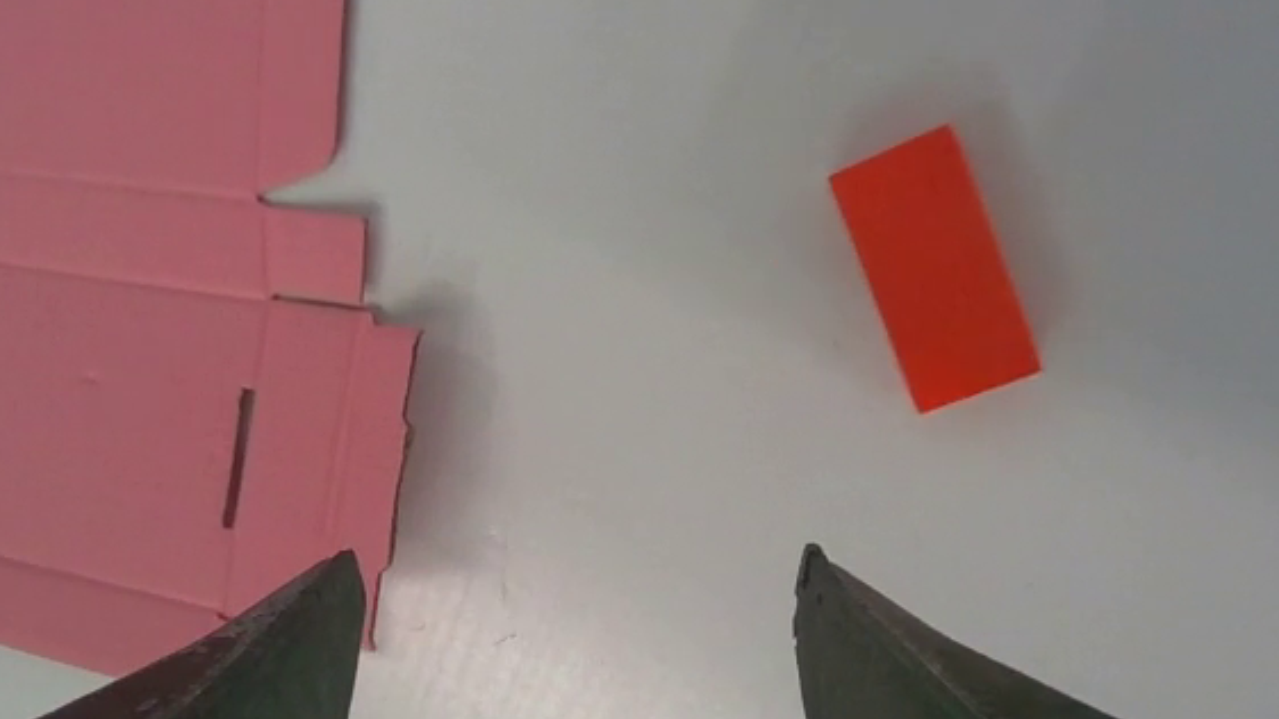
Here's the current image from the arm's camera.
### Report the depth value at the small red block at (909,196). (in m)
0.19 m

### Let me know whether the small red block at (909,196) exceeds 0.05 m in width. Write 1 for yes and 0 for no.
0

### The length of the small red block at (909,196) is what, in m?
0.05 m

